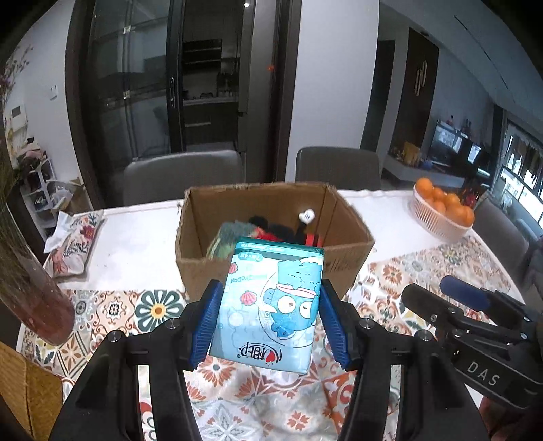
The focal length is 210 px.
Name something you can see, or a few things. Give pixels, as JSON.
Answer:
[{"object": "floral pouch", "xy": [76, 244]}]

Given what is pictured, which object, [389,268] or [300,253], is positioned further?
[389,268]

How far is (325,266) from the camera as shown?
0.23 meters

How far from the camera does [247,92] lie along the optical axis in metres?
1.23

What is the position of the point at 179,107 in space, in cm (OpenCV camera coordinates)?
(-57.5, -78.9, 107.5)

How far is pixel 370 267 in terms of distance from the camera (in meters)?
0.40

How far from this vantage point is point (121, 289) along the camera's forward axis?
310 millimetres

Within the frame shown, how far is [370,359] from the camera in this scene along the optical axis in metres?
0.06

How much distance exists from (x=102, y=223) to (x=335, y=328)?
24.22 inches

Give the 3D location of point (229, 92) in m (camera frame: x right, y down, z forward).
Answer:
(-0.632, -2.197, 2.747)

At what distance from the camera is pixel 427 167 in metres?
2.13

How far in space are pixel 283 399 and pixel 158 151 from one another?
1532 mm

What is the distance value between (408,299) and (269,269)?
0.10 m

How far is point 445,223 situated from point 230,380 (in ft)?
2.11

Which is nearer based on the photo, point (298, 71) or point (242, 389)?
point (242, 389)

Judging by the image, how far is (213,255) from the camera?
280mm

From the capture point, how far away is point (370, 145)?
261.8 centimetres

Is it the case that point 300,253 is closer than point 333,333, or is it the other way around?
point 333,333
